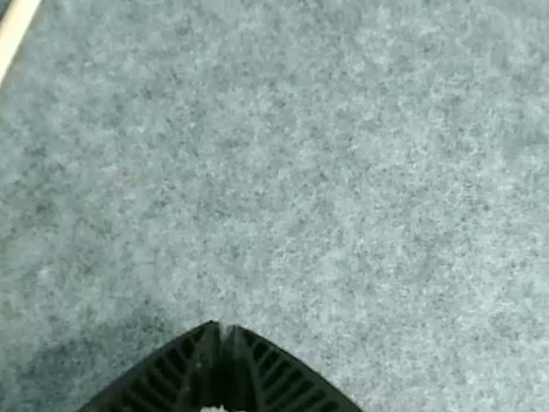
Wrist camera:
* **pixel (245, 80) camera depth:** 15.5 cm
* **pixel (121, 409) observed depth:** 9.0 cm
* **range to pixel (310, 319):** 14.4 cm
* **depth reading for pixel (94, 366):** 12.8 cm
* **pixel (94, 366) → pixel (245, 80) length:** 8.8 cm
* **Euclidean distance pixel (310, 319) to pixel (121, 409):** 6.5 cm
